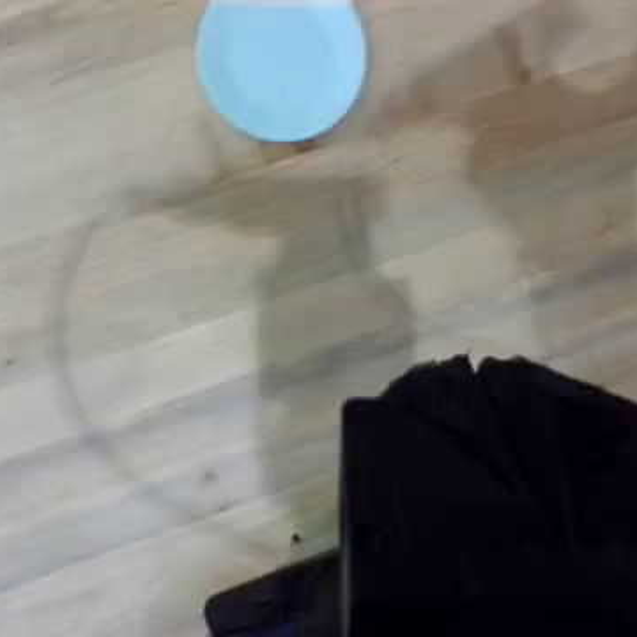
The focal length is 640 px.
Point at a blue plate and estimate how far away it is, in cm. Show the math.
Position in the image: (282, 66)
Edges: (199, 68), (365, 75)
Apparent size = √((365 − 199)² + (75 − 68)²) = 166 px
True size ≈ 11.3 cm
Distance from the camera = focal length × true size / apparent size = 640 × 11.3 / 166 = 43.6 cm
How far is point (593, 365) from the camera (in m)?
0.51
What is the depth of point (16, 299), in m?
0.44
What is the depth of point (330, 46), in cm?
44.4
